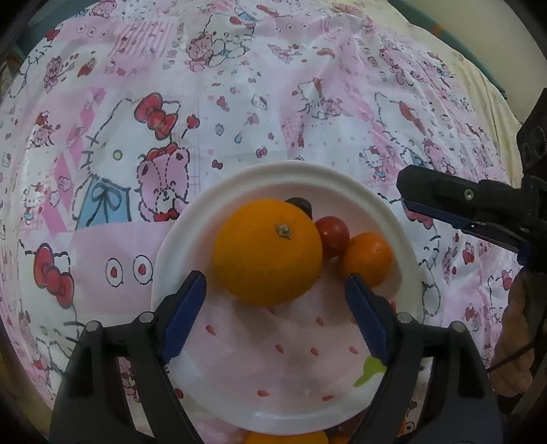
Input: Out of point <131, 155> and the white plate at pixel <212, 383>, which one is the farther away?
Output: point <131, 155>
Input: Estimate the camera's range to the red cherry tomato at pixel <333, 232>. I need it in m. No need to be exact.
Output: 0.14
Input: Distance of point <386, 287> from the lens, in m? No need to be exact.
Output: 0.15
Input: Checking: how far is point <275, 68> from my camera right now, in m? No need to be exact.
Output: 0.19
